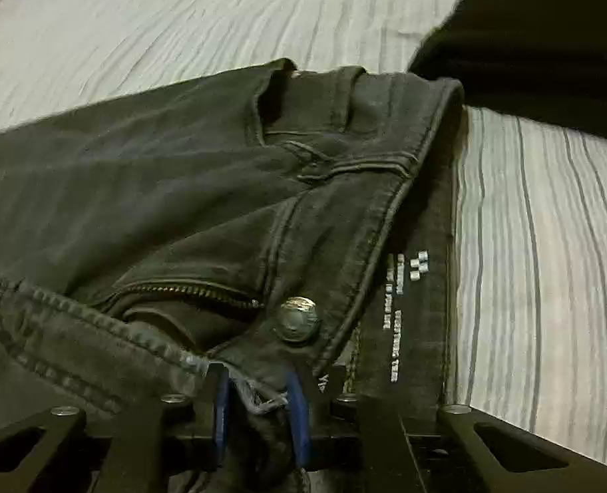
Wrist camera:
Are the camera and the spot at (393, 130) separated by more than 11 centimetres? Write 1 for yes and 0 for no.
1
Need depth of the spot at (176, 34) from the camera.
About 51.7 centimetres.
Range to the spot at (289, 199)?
About 24.1 centimetres.
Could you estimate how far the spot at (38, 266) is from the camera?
About 24.1 centimetres.
